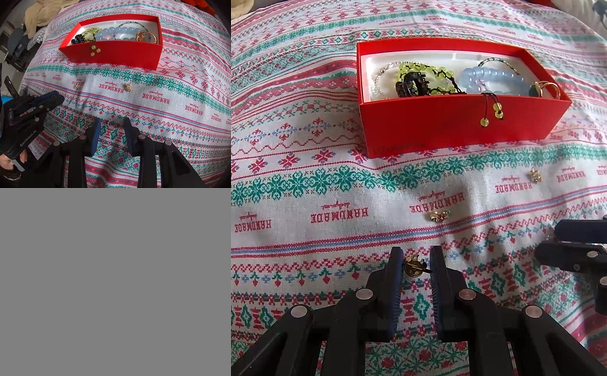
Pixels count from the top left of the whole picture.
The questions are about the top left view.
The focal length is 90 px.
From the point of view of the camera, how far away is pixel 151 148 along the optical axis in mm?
60

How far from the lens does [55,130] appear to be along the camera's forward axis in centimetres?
14.1

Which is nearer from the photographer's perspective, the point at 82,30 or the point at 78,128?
the point at 78,128

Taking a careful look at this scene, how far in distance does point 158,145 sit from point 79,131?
4.54 inches

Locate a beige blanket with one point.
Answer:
(38,13)

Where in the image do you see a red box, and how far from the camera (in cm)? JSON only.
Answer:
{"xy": [115, 56], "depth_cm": 12.8}

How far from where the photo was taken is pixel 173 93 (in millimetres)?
107

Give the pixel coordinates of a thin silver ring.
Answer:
(114, 124)

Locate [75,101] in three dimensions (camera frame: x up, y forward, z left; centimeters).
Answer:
(-0.6, 15.5, 7.0)

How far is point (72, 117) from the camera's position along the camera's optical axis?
0.480 ft

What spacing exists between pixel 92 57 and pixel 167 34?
17.8 centimetres

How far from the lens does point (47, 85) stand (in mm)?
185

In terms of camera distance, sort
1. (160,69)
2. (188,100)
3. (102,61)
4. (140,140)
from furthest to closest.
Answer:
1. (102,61)
2. (160,69)
3. (188,100)
4. (140,140)

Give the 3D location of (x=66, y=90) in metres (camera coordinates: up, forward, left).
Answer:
(0.016, 0.166, 0.096)

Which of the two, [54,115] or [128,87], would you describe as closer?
[128,87]

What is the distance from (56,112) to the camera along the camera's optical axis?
0.509ft

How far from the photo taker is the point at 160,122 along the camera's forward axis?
0.350 ft

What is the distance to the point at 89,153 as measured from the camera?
6.2cm

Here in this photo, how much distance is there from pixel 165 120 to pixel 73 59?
208 millimetres

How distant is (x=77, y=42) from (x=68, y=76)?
0.248 ft
